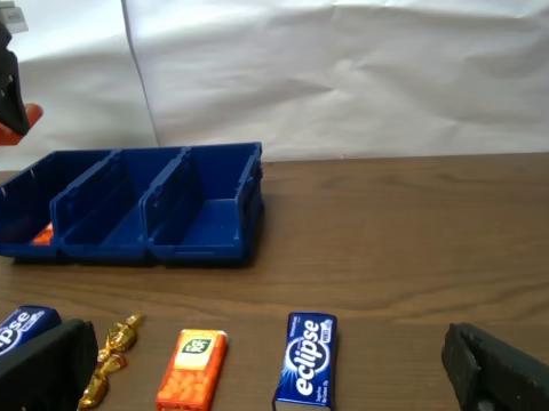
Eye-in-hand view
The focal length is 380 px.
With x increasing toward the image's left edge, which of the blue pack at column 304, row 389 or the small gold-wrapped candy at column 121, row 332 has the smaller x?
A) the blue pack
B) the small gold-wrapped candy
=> A
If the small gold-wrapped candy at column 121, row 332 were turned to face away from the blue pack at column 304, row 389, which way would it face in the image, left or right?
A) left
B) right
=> A
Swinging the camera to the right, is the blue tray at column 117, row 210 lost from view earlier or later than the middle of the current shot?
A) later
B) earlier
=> B
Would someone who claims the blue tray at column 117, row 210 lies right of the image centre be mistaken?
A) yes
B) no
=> A
